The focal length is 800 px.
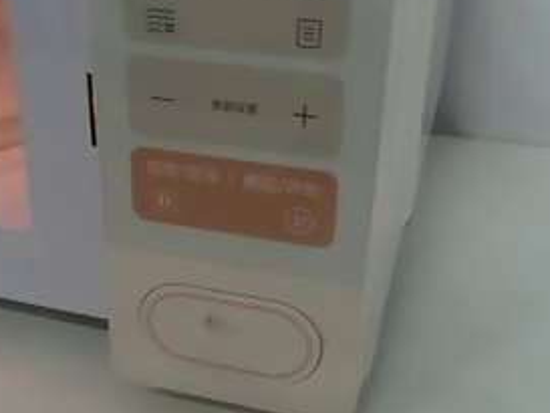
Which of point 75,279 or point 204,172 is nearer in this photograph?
point 204,172

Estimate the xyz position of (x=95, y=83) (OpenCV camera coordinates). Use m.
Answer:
(-0.049, -0.034, 0.214)

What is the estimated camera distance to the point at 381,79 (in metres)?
0.195

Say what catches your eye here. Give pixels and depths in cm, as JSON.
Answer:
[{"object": "large cream pill-shaped button", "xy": [228, 333], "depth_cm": 24.1}]

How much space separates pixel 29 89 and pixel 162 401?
12.1cm

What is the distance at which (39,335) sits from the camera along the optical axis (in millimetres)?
309

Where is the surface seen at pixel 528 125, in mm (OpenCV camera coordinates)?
(156, -50, 499)

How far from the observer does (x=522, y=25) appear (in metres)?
0.476

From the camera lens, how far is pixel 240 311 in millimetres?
236

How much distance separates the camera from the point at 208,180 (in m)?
0.219

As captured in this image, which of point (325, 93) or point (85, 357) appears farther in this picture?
point (85, 357)

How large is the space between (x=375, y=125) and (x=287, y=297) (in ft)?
0.194

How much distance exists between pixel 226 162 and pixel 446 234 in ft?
0.674

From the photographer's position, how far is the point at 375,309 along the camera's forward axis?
0.254 meters

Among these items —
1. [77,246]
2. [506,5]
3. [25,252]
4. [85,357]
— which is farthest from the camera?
[506,5]

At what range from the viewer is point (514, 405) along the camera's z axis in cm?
28.7

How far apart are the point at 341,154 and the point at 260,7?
0.043m

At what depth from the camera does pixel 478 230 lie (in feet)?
1.312
